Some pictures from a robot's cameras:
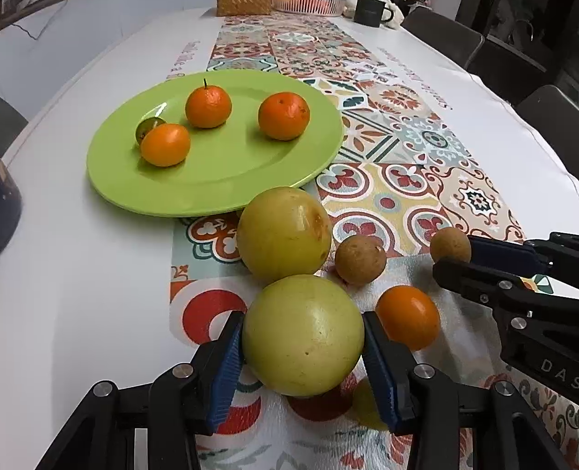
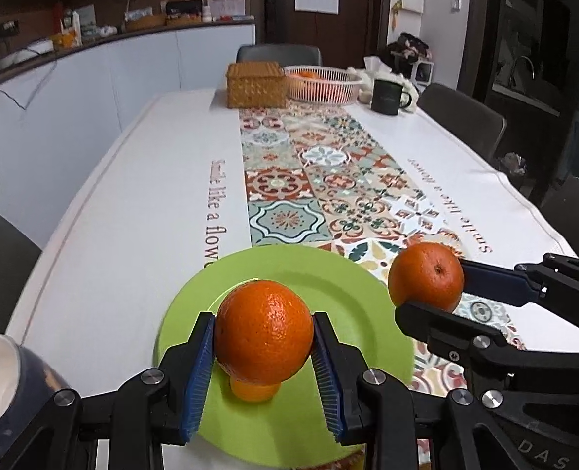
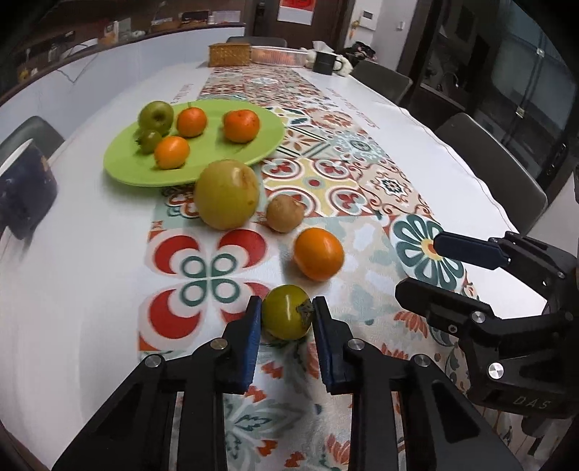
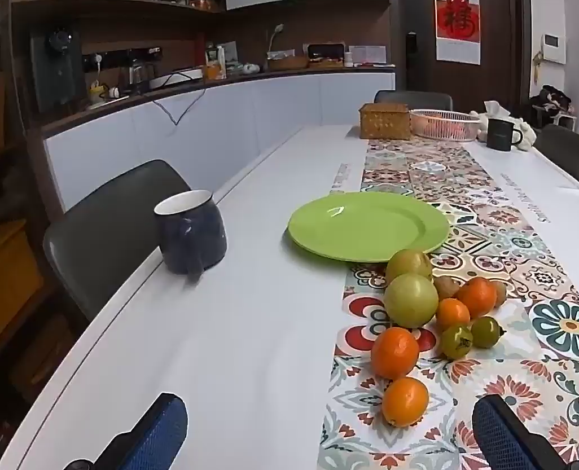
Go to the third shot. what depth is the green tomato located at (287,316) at 0.106 meters
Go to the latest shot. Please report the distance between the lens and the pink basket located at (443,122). 1.013 meters
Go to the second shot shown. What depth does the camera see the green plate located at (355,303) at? 0.287 meters
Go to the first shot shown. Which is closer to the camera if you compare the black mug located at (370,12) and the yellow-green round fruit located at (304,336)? The yellow-green round fruit
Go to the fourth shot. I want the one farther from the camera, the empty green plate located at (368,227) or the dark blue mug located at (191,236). The empty green plate
